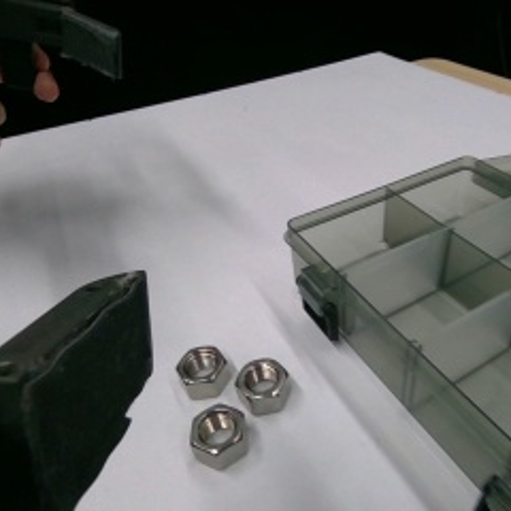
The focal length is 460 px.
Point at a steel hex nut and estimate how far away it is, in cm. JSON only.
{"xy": [205, 367], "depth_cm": 21.5}
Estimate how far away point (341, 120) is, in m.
0.449
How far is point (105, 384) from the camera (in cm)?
7.2
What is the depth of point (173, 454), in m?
0.185
